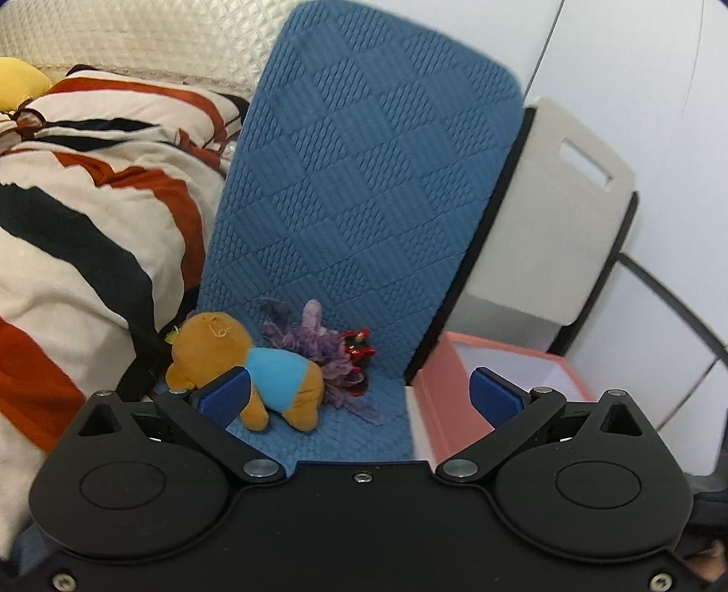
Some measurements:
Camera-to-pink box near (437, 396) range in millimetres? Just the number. 498
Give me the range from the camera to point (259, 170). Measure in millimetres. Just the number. 443
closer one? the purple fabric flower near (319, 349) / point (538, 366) purple fabric flower near (319, 349)
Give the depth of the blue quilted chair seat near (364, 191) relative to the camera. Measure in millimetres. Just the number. 462
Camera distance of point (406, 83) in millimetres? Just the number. 402
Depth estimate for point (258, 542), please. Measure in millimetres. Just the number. 40
